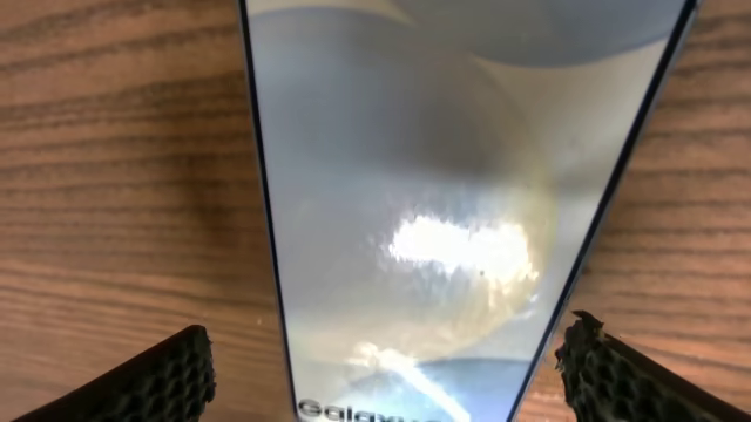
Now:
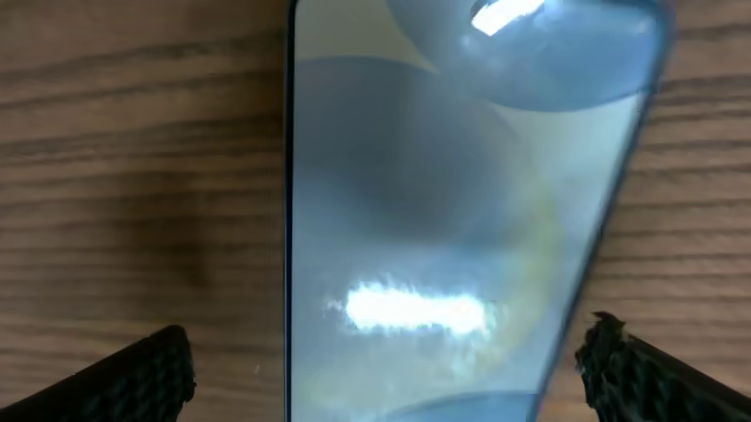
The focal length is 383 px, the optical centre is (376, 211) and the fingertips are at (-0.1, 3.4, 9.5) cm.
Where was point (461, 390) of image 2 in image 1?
[455, 355]
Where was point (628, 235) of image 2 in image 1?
[646, 205]
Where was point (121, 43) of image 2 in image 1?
[79, 1]
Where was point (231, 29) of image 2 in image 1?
out of view
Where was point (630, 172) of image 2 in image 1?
[652, 134]
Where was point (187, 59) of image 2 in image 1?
[145, 15]
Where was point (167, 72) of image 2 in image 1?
[128, 30]
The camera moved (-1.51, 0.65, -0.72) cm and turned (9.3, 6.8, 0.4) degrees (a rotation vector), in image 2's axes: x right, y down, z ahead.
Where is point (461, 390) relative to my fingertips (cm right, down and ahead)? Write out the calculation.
In image 1: (455, 355)
Lens distortion: small
With the camera's turn undone = (455, 355) rotated by (-9.3, -6.8, -0.4) degrees = (414, 427)
Disparity in x = 414 - 461 = -47 px
Pixels from centre = 414 - 376 = 38 px
Depth = (focal length * move right - pixels from centre * move ahead) / disparity = (383 * (-1.51) - 38 * (-0.72)) / (-47) = (-578.33 - (-27.36)) / (-47) = -550.97 / (-47) = 11.7 cm
Right of the camera = (x - centre x) * depth / focal length = (461 - 376) * 11.7 / 383 = 2.6 cm
Down from the camera = (y - centre y) * depth / focal length = (390 - 211) * 11.7 / 383 = 5.5 cm
Offset = (right, down, depth) - fingertips = (2.6, 5.5, 11.7) - (-0.1, 3.4, 9.5) = (2.7, 2.1, 2.2) cm
Between the fingers? no
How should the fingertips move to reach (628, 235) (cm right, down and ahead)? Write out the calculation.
In image 1: (646, 205)
Lens distortion: small
With the camera's turn undone = (646, 205) rotated by (-9.3, -6.8, -0.4) degrees = (585, 264)
Disparity in x = 585 - 628 = -43 px
Pixels from centre = 585 - 376 = 209 px
Depth = (focal length * move right - pixels from centre * move ahead) / disparity = (383 * (-1.51) - 209 * (-0.72)) / (-43) = (-578.33 - (-150.48)) / (-43) = -427.85 / (-43) = 10.0 cm
Right of the camera = (x - centre x) * depth / focal length = (628 - 376) * 10.0 / 383 = 6.6 cm
Down from the camera = (y - centre y) * depth / focal length = (235 - 211) * 10.0 / 383 = 0.6 cm
Offset = (right, down, depth) - fingertips = (6.6, 0.6, 10.0) - (-0.1, 3.4, 9.5) = (6.7, -2.8, 0.5) cm
Between the fingers? no
